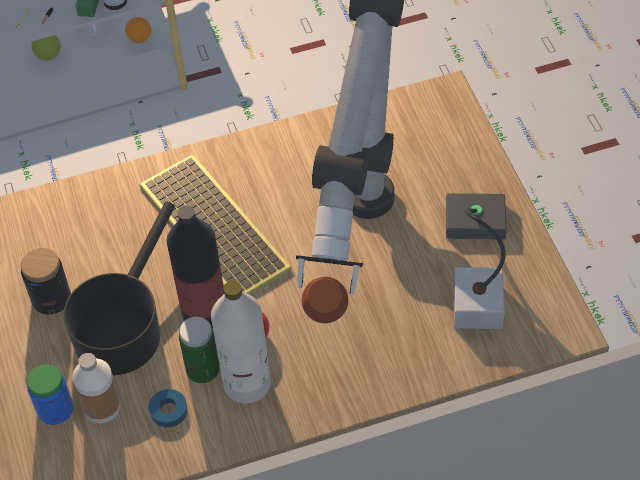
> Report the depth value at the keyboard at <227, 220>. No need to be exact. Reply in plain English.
The keyboard at <227, 220> lies at roughly 2.9 metres from the camera.
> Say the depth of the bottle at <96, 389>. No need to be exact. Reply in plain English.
The depth of the bottle at <96, 389> is 2.5 metres.
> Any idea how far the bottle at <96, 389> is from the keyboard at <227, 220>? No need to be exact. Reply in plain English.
The keyboard at <227, 220> lies at a distance from the bottle at <96, 389> of about 0.5 metres.
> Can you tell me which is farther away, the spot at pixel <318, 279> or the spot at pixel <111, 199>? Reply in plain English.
Of the pair the spot at pixel <318, 279> and the spot at pixel <111, 199>, the one farther out is the spot at pixel <111, 199>.
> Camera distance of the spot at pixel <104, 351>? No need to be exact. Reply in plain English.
Looking through the camera, the spot at pixel <104, 351> is about 2.6 metres away.
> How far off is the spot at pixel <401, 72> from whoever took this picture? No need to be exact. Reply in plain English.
The camera is separated from the spot at pixel <401, 72> by 4.1 metres.
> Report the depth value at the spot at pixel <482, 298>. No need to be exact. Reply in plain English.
The distance between the camera and the spot at pixel <482, 298> comes out to 2.7 metres.
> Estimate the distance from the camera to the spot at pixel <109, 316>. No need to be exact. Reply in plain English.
The spot at pixel <109, 316> lies at roughly 2.8 metres from the camera.
